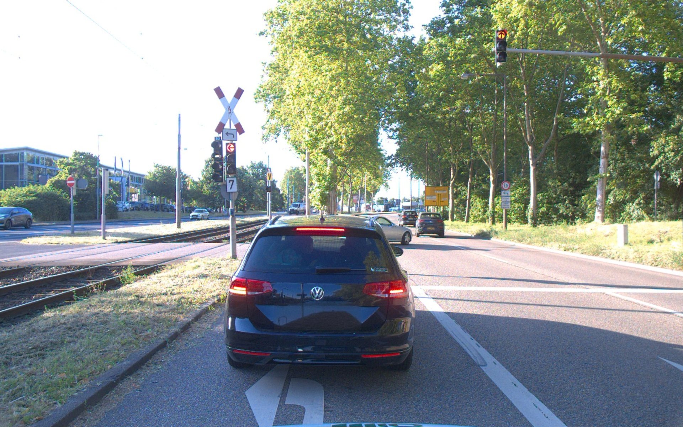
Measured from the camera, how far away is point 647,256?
59.3 ft

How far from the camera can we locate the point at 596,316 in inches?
337

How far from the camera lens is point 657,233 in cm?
2307

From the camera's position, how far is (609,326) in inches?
313

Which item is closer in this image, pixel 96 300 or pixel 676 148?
pixel 96 300

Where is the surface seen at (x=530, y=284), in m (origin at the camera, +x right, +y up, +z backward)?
(3.94, -1.53, -12.37)

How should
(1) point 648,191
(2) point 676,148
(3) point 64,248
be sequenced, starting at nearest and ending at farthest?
(3) point 64,248 → (2) point 676,148 → (1) point 648,191

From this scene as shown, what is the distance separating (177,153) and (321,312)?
131 ft

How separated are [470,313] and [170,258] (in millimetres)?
11196

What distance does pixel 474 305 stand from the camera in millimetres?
9606

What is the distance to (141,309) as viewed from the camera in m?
7.84

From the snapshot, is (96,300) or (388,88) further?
(388,88)

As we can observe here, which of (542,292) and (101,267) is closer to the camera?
(542,292)

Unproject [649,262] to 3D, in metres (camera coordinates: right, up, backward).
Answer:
(9.09, -1.50, -17.25)

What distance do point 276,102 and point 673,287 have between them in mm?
43640

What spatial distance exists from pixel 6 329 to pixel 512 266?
42.6 ft

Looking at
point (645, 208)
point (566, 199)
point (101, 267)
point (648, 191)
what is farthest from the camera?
point (566, 199)

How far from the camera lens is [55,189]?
227ft

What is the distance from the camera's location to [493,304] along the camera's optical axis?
9.59 m

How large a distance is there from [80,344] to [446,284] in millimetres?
7705

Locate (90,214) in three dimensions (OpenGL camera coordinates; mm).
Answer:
(-31457, -540, -70283)

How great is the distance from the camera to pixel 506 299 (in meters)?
10.3

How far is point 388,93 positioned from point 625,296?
27.1 meters
